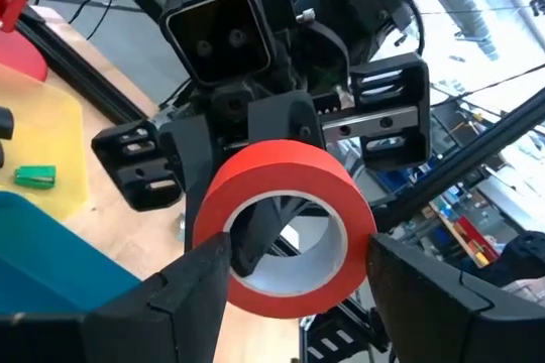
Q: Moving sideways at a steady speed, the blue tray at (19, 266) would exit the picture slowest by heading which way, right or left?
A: right
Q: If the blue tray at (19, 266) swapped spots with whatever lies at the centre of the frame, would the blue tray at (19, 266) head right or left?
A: right
